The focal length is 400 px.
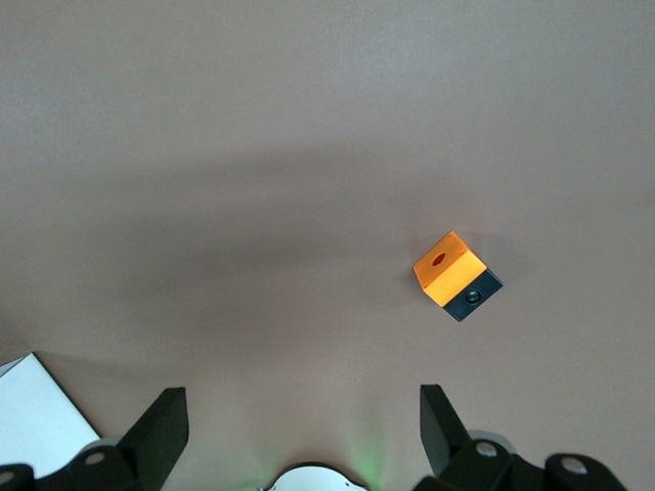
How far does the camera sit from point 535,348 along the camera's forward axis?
0.575m

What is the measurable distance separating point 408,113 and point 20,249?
55.1cm

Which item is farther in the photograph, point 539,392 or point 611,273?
point 539,392

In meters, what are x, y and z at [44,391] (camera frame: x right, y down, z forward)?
(-0.429, 0.217, 0.590)

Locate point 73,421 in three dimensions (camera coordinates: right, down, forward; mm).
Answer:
(-401, 273, 612)

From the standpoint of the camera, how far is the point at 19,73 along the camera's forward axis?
46.4 centimetres

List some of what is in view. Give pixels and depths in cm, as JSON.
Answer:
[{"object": "orange cube", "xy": [455, 274], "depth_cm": 46.0}]

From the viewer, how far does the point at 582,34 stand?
43.4 cm

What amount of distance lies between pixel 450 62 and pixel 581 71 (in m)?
0.150

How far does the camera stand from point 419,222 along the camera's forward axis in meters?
0.514

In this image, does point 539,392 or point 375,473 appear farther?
point 375,473

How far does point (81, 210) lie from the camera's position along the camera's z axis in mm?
521

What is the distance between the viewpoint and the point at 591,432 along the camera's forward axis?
626 mm

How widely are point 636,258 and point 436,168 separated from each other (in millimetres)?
300

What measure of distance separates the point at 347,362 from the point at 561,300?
0.315m

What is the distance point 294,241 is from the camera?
0.528 meters

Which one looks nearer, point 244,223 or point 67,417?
point 244,223

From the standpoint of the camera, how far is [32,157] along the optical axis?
498 mm
